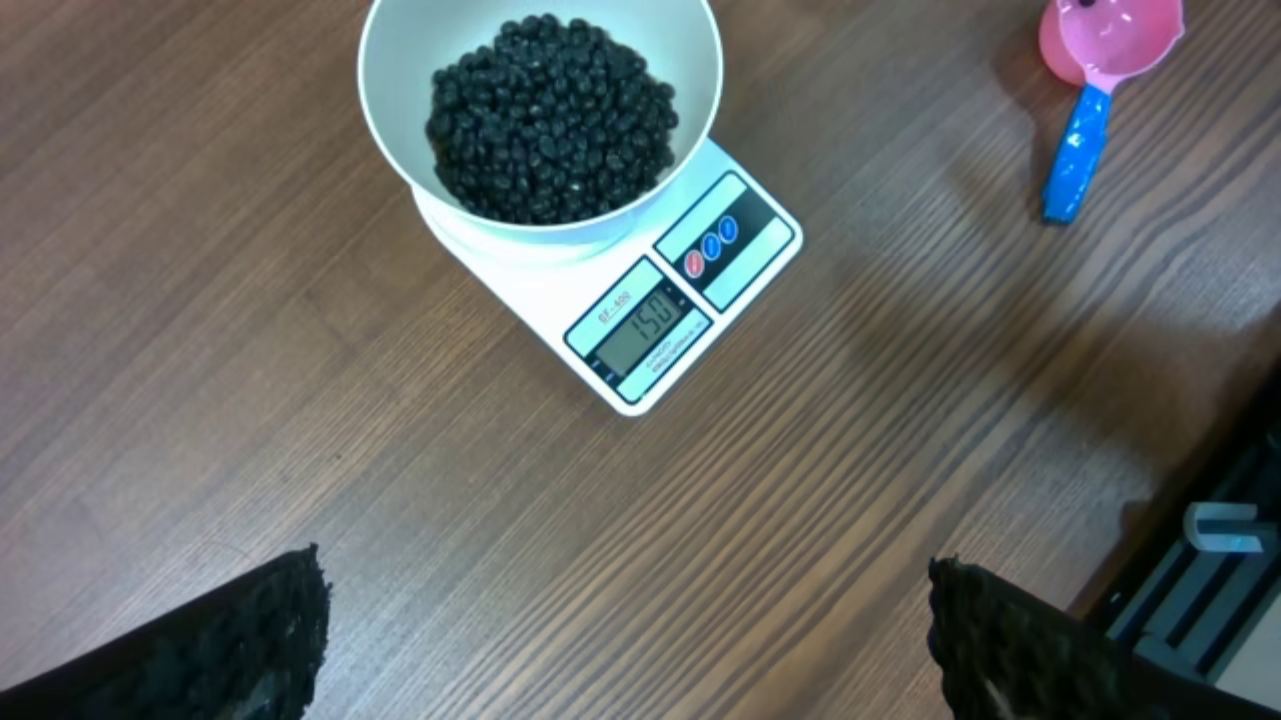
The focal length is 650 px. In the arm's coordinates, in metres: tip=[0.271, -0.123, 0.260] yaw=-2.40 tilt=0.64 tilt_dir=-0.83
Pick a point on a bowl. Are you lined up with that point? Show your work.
Bowl: pixel (421, 31)
Spot straight below the gripper: (637, 509)
Gap right in the picture ≈ -0.111 m
Gap up in the picture ≈ 0.236 m
Picture right, in the arm's axes = (cos(yaw), sin(yaw)) = (cos(-2.40), sin(-2.40)) = (-0.737, -0.675)
Picture up, in the arm's axes = (-sin(yaw), cos(yaw)) = (0.675, -0.737)
Move = gap right × picture right + gap up × picture up = -0.111 × (-0.737, -0.675) + 0.236 × (0.675, -0.737) = (0.241, -0.099) m
Target = tip + move = (0.271, -0.123) + (0.241, -0.099) = (0.512, -0.222) m
Length of the move = √(0.241² + (-0.099)²) = 0.261 m
Lined up (within 0.02 m)? 0.261 ≥ 0.02, so no
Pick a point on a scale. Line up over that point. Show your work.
Scale: pixel (629, 301)
Spot straight below the gripper: (637, 509)
Gap right in the picture ≈ -0.006 m
Gap up in the picture ≈ 0.114 m
Picture right, in the arm's axes = (cos(yaw), sin(yaw)) = (cos(-2.40), sin(-2.40)) = (-0.737, -0.675)
Picture up, in the arm's axes = (-sin(yaw), cos(yaw)) = (0.675, -0.737)
Move = gap right × picture right + gap up × picture up = -0.006 × (-0.737, -0.675) + 0.114 × (0.675, -0.737) = (0.081, -0.080) m
Target = tip + move = (0.271, -0.123) + (0.081, -0.080) = (0.352, -0.203) m
Length of the move = √(0.081² + (-0.080)²) = 0.114 m
Lined up to begin with (within 0.02 m)? 0.114 ≥ 0.02, so no
